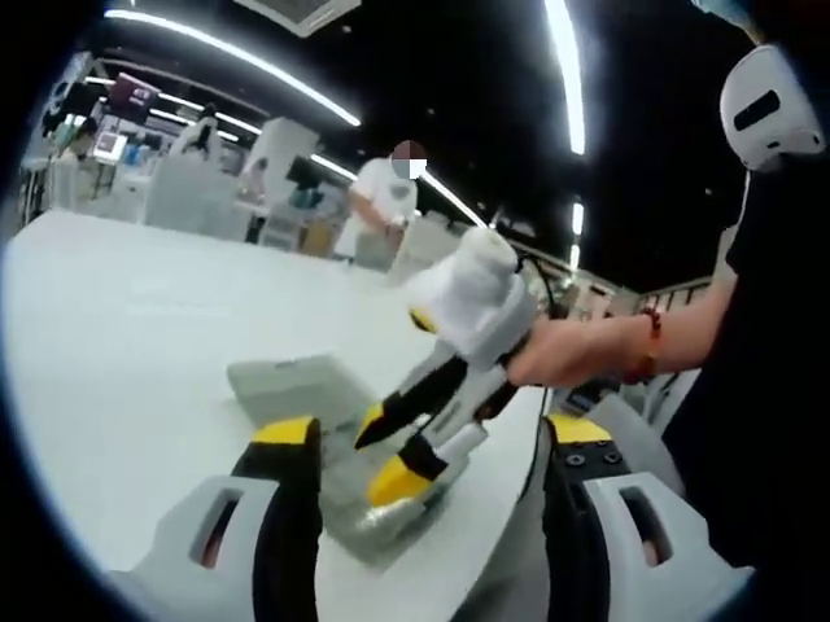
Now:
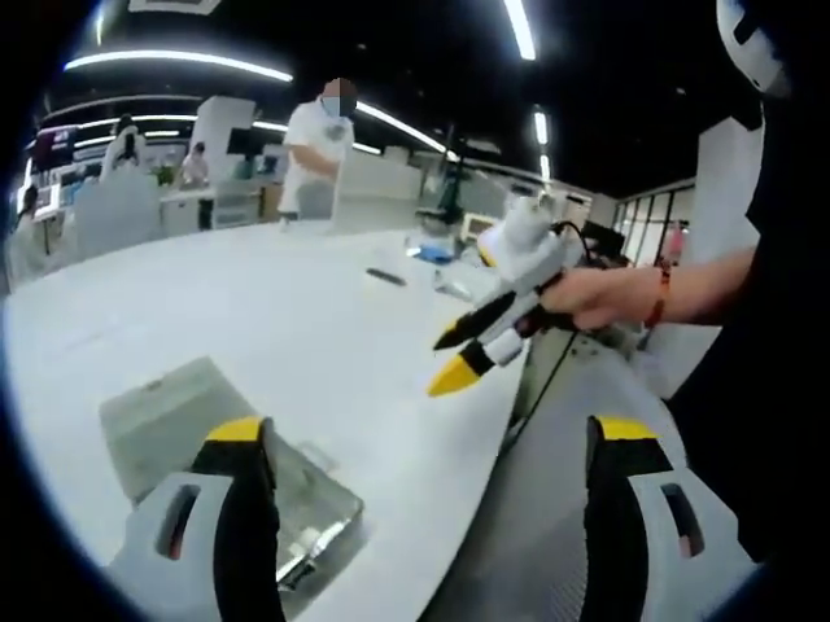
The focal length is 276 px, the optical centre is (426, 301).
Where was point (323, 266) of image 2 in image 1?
[387, 313]
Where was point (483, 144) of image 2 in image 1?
[520, 226]
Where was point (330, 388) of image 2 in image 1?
hidden
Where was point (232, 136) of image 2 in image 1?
[294, 163]
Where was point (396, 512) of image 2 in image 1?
[471, 483]
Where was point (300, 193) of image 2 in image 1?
[357, 241]
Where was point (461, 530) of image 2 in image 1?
[512, 501]
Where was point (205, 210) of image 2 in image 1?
[255, 225]
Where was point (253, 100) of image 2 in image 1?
[318, 133]
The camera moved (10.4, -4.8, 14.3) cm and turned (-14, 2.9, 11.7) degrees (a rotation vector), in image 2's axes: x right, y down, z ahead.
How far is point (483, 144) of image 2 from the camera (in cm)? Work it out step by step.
In image 1: (520, 226)
Lens distortion: too large to triangulate
Depth by eye ≈ 468.7 cm
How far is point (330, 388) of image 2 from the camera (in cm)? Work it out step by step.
In image 1: hidden, so can't triangulate
Depth by eye ≈ 31.7 cm
